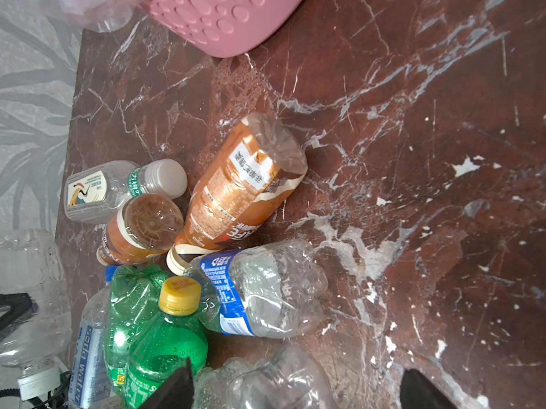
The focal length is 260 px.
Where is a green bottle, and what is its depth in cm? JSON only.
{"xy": [170, 341], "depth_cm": 20.4}
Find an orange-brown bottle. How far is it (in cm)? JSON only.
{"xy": [142, 229], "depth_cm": 24.5}
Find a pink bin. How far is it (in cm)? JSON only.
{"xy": [224, 26], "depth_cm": 22.4}
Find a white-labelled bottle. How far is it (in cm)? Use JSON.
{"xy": [101, 187], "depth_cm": 28.7}
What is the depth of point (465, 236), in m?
0.148
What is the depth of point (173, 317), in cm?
20.8
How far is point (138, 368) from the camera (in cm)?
19.7
